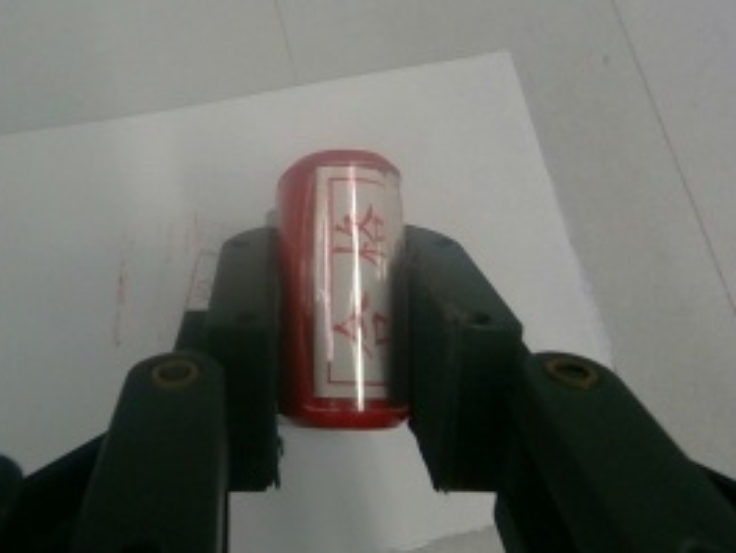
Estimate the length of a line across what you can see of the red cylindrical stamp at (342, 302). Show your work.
Actual span ≈ 4.3 cm
Opposite edges: (340, 151), (344, 426)
Span in the image = √((344 - 340)² + (426 - 151)²) = 275 px
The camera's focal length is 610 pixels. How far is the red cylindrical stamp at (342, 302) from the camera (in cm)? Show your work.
Depth = focal length × actual span / span in the image = 610 × 4.3 / 275 = 9.5 cm
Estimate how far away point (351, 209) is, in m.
0.095
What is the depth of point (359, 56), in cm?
15.6
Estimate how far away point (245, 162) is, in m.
0.143
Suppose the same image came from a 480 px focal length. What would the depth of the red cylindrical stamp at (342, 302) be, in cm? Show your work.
Depth = focal length × actual span / span in the image = 480 × 4.3 / 275 = 7.5 cm
